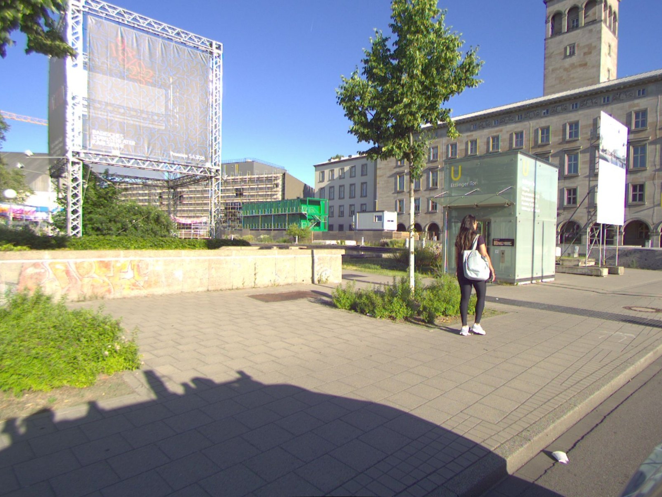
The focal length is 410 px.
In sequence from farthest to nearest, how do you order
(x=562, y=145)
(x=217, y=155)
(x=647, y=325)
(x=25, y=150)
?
(x=562, y=145), (x=217, y=155), (x=25, y=150), (x=647, y=325)

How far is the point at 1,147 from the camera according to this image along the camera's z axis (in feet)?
215

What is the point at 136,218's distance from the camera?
15235 mm

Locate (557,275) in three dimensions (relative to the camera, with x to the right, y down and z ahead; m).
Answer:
(8.50, 0.98, 15.30)

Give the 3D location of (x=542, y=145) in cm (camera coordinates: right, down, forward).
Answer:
(2880, -1342, 5519)

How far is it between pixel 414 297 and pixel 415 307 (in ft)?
2.40

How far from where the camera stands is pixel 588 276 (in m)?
16.2

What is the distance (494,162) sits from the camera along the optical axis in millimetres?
13714

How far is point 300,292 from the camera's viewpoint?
9.50 meters

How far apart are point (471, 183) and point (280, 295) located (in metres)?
8.79

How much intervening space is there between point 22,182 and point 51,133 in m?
60.4

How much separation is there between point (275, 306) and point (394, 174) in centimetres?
6988

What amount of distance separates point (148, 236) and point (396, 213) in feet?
174

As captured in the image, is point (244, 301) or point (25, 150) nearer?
point (244, 301)

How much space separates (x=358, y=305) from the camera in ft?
26.1

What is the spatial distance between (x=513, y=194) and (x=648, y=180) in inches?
1785

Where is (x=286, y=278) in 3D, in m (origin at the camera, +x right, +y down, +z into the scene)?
(-1.19, 0.76, 10.92)

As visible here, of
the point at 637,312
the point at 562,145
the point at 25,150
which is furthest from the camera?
the point at 562,145

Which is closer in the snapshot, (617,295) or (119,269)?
(119,269)

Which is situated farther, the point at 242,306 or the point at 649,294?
the point at 649,294

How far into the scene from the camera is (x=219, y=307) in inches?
296

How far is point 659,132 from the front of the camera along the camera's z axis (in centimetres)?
4548

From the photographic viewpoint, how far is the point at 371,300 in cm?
761
